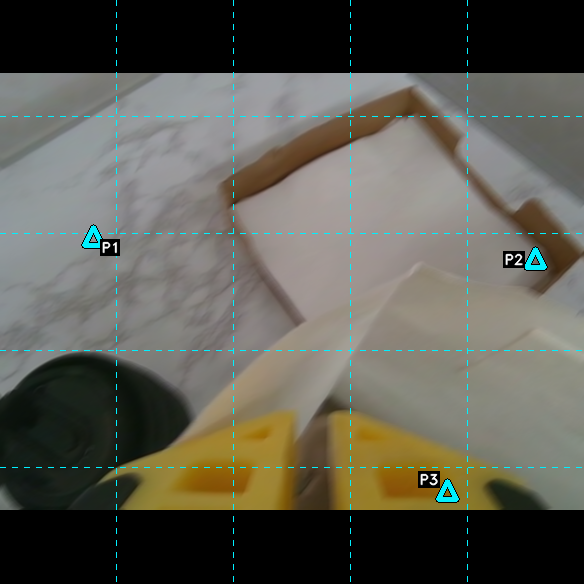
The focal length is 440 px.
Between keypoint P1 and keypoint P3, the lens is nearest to keypoint P3.
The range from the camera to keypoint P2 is 35.0 cm.
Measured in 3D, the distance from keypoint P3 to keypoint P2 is 34.3 cm.
